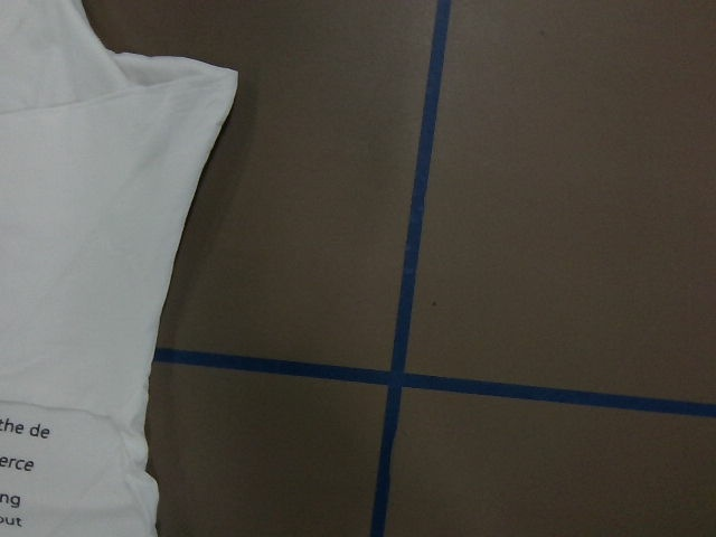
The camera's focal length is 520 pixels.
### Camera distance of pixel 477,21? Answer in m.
Roughly 0.379 metres from the viewpoint.

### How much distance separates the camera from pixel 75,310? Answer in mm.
Pixel 75,310 sits about 360 millimetres away.

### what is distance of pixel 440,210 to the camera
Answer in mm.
That's 375 millimetres.

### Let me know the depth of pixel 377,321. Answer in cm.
37.1 centimetres, roughly.

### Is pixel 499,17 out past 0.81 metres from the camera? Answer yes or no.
no

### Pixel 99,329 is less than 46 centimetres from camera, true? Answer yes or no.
yes

